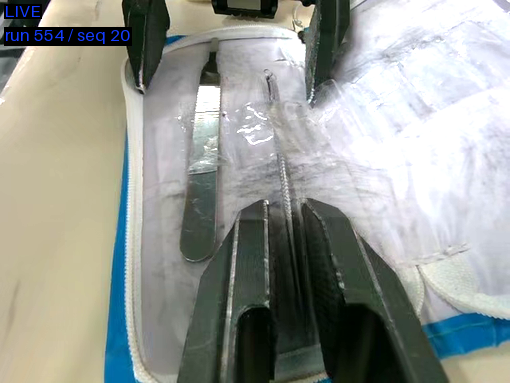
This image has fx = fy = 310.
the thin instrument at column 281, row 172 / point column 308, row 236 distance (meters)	0.029
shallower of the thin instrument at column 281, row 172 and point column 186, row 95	thin instrument at column 281, row 172
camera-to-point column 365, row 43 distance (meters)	0.142
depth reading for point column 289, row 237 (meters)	0.096
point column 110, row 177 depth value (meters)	0.121
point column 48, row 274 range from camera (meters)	0.101
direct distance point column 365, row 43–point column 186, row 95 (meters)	0.085
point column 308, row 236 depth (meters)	0.089
